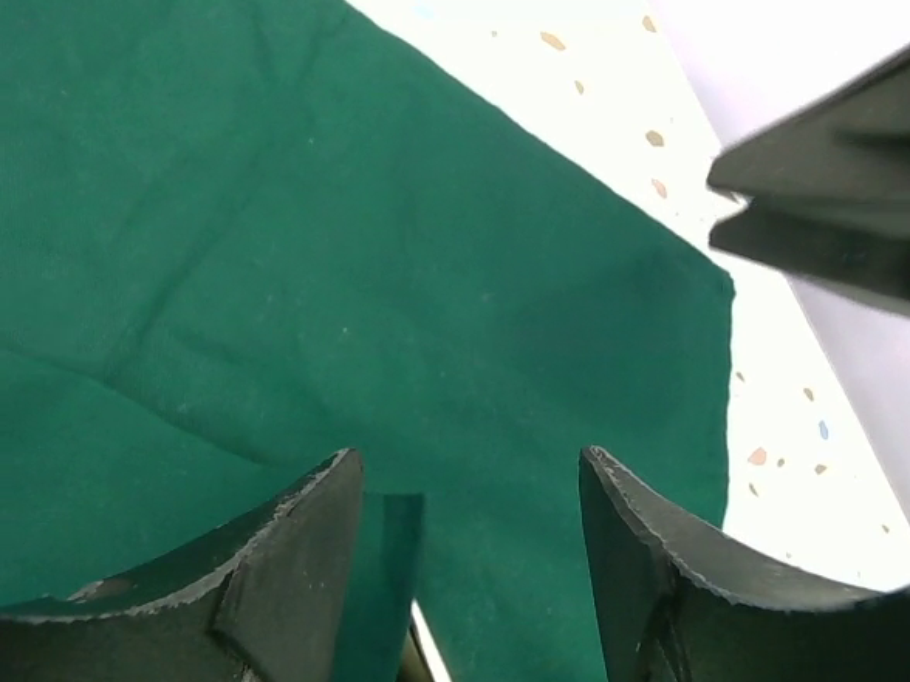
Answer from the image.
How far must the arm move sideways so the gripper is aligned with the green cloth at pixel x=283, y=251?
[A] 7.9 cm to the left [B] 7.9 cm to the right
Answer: [A] 7.9 cm to the left
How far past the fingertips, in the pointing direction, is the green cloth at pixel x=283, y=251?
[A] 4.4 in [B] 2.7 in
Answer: [A] 4.4 in
